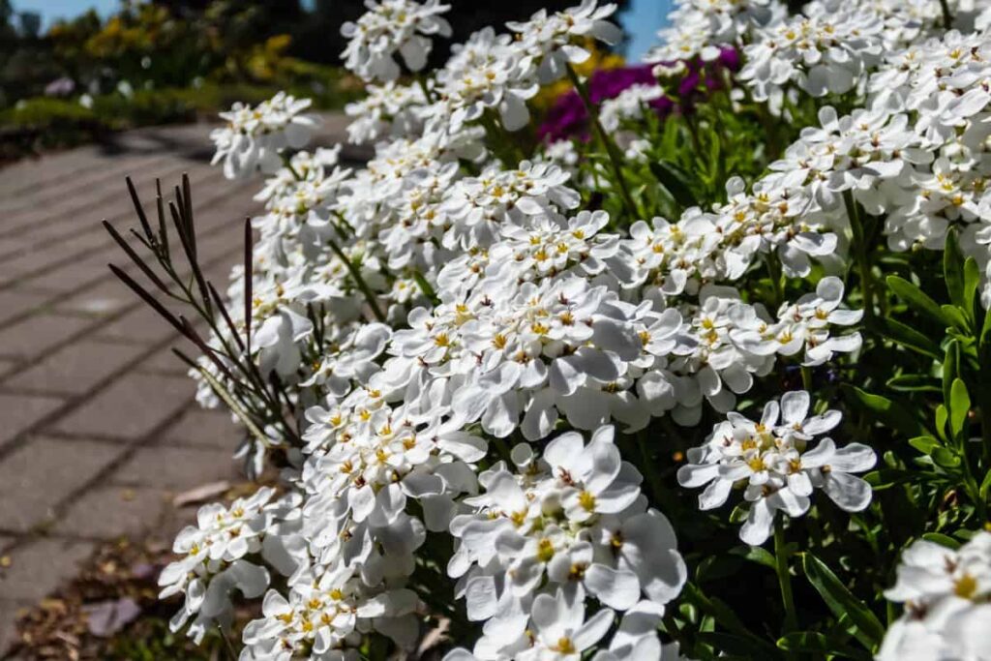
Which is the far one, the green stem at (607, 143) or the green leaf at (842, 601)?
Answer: The green stem sits farther back.
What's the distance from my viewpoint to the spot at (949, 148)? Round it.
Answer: It's roughly 0.38 m from the lens.
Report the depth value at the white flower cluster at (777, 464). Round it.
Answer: It's roughly 0.33 m from the lens.
